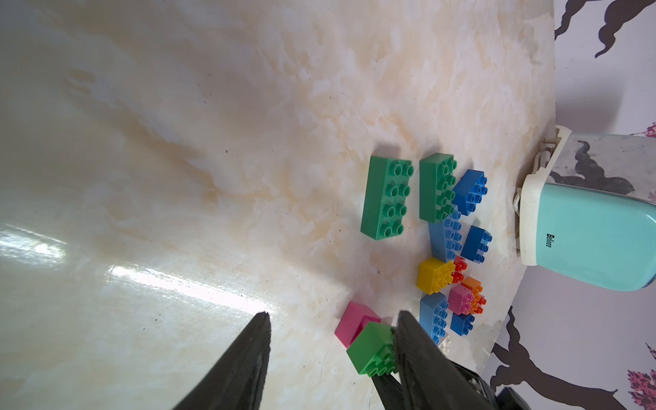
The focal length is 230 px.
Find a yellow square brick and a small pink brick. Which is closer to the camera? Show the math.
Yellow square brick: pixel (434, 275), depth ≈ 26.8 cm
Small pink brick: pixel (460, 299), depth ≈ 34.5 cm
Compare the depths: 26.8 < 34.5
Answer: yellow square brick
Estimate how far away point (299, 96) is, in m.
0.139
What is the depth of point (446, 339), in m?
0.392
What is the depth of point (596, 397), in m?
0.544
